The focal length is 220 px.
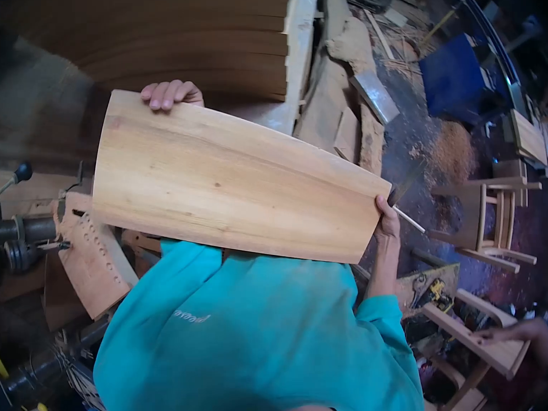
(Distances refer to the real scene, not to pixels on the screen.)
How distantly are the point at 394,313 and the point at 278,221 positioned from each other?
1.081ft

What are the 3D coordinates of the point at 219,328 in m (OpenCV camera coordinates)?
(-0.057, 0.131, 0.202)

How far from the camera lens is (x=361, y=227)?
428mm

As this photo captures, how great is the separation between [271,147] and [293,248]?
18.1 cm

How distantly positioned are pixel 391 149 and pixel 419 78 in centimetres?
74.6

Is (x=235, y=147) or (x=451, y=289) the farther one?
(x=451, y=289)

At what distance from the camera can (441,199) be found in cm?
130.4

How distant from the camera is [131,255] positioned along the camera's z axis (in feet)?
2.29

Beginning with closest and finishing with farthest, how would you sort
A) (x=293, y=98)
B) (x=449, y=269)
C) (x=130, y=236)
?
(x=293, y=98) → (x=130, y=236) → (x=449, y=269)

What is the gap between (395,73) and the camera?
1302 millimetres

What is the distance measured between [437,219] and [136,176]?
68.98 inches

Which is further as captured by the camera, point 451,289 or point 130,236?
point 451,289

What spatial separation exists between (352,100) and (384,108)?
0.749ft

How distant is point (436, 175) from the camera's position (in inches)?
51.83

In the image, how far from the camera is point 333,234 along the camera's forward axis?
0.41 m

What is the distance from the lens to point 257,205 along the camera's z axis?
0.34 m

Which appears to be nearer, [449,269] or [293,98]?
[293,98]

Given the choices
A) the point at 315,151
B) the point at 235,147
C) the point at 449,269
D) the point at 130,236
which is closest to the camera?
the point at 235,147

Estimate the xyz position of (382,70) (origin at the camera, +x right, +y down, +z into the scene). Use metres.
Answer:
(0.861, -1.053, 1.319)

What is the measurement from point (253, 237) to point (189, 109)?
0.22 meters

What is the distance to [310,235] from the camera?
39.1cm

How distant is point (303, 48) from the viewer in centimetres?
50.3

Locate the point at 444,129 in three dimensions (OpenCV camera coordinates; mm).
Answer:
(1332, -600, 1250)
